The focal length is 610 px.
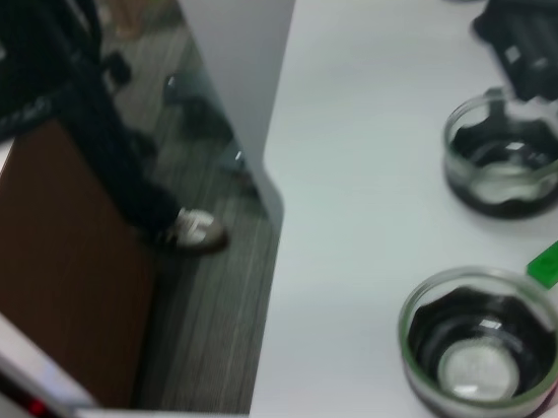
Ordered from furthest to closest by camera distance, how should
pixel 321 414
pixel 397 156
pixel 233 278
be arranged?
pixel 233 278
pixel 397 156
pixel 321 414

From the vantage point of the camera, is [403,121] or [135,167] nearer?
[403,121]

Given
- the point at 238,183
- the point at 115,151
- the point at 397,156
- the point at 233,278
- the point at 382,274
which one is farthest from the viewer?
the point at 238,183

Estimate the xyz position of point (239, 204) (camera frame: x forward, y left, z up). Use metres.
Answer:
(1.465, 0.093, 0.011)

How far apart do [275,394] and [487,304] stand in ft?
0.41

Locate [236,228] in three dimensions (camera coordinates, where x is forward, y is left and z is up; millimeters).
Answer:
(1418, 97, -46)

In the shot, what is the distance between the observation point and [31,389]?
1.812 ft

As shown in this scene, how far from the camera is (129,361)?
1.17 metres

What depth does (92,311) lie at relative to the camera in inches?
41.53

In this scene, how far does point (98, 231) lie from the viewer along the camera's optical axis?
43.88 inches

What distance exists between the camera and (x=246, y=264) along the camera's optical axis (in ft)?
4.41

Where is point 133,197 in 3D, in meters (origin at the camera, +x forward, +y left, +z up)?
(1.222, 0.287, 0.023)

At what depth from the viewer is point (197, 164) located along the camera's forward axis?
1.60m

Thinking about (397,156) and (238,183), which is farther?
(238,183)

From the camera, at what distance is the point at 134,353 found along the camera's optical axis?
1.20 metres

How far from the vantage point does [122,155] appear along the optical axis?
1153 millimetres

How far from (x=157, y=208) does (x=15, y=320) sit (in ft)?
1.59

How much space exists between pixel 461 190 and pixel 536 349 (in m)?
0.12

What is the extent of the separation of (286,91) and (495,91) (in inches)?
7.22

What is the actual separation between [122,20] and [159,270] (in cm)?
108.9

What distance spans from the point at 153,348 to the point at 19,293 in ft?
1.45

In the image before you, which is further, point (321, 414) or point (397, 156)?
point (397, 156)

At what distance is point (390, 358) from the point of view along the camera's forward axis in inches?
13.40
